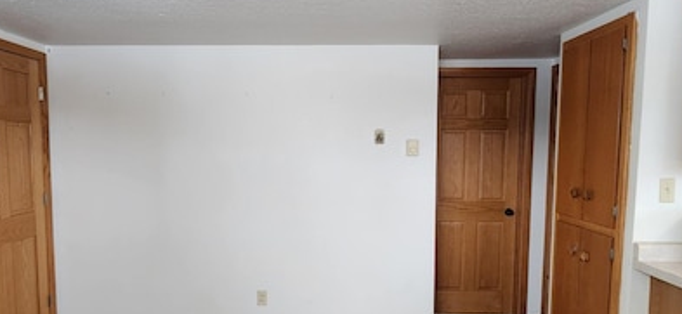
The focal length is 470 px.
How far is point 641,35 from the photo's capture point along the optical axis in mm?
2184

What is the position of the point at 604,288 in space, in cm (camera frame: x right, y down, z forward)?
(127, 65, 231)

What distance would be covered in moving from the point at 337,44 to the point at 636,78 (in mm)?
1655

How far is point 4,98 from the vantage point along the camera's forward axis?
2631mm

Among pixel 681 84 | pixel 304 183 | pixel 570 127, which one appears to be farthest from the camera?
pixel 304 183

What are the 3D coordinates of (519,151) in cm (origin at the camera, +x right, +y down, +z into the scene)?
(138, -3, 375)

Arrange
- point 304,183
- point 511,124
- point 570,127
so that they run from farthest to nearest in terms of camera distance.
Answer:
point 511,124, point 304,183, point 570,127

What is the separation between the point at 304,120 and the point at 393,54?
722mm

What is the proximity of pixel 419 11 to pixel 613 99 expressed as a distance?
39.7 inches

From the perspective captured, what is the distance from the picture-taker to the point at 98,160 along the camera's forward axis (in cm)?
307

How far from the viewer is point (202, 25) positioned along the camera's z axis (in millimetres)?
2543

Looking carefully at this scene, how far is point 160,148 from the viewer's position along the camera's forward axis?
307 centimetres

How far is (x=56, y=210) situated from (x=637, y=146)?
11.2ft

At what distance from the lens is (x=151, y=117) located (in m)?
3.07

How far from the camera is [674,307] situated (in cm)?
202

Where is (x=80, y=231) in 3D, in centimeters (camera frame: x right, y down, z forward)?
(-181, 52, 309)

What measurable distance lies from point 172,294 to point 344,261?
122cm

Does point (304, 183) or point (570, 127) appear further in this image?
point (304, 183)

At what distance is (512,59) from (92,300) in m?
3.55

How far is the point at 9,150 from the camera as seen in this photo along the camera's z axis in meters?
2.66

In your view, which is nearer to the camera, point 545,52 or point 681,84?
point 681,84

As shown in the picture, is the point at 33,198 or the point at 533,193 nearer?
the point at 33,198

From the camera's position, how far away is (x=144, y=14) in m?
2.32
